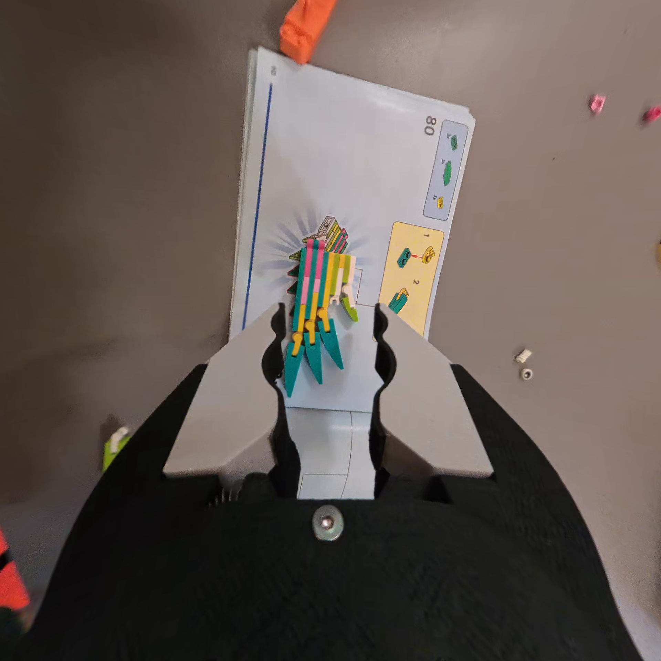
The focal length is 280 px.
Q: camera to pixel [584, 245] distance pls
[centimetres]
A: That's 19.5 cm.
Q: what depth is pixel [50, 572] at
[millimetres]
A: It's about 181 mm away.
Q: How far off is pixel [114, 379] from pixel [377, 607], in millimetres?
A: 185 mm
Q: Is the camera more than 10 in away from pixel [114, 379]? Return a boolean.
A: false
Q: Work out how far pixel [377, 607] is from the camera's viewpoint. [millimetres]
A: Estimated at 41 mm.
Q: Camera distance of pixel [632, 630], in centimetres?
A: That's 29.1 cm.
